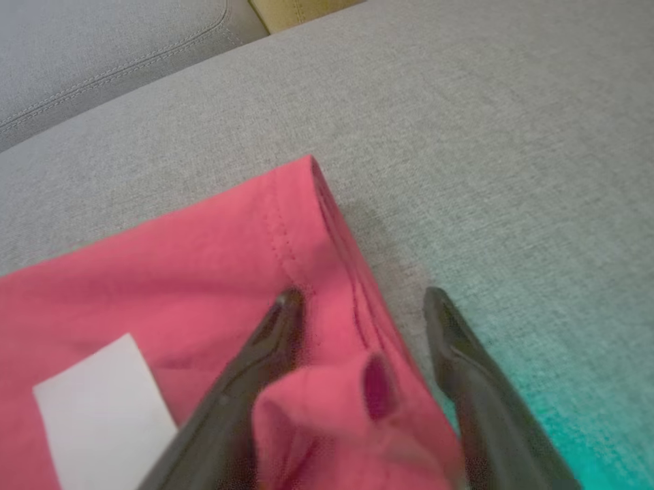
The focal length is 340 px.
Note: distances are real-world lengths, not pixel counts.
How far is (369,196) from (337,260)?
3.6cm

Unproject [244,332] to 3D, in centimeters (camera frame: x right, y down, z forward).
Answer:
(-2.4, 2.6, 10.0)

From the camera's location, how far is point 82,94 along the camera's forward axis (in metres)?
0.389

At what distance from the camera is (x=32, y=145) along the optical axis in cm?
23.6

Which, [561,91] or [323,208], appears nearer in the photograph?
[323,208]

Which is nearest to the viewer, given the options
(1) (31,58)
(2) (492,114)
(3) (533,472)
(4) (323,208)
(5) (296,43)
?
(3) (533,472)

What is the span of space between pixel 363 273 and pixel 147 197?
10.5cm

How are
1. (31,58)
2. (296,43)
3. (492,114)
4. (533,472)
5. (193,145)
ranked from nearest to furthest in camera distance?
1. (533,472)
2. (492,114)
3. (193,145)
4. (296,43)
5. (31,58)

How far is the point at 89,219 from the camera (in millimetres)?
153

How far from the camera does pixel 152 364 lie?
3.94 inches

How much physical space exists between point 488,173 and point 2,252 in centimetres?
20.8

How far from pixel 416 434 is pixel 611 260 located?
0.250ft

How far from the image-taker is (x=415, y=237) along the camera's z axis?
110mm

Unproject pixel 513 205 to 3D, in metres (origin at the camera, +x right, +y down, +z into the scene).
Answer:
(0.062, -0.013, 0.108)

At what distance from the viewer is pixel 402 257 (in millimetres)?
107

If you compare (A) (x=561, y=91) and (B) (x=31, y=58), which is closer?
(A) (x=561, y=91)

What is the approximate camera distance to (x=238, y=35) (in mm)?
420

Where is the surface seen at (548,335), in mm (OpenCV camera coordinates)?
(59, 24, 83)

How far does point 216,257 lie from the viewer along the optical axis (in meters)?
0.106

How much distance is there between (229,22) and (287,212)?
411mm

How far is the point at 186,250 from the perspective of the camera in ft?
0.359

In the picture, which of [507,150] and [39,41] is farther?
[39,41]

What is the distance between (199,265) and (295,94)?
0.111 m
